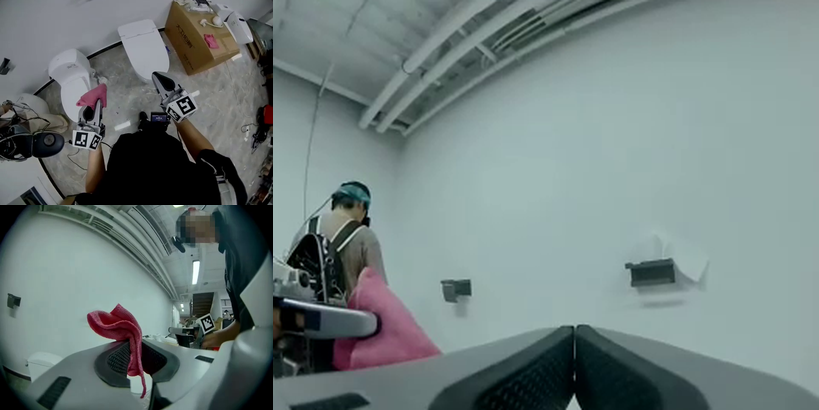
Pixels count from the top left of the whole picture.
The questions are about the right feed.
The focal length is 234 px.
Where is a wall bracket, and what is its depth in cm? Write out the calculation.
Position in the image: (653, 274)
Endpoints: (629, 275), (674, 271)
Span in pixels = √((674 − 629)² + (275 − 271)²) = 45 px
Physical span ≈ 16.7 cm
Distance from the camera = focal length × physical span ÷ span in pixels = 234 × 16.7 ÷ 45 = 86.8 cm
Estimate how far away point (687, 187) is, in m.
0.833
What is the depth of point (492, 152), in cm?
134.3
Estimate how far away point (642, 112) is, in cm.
95.6
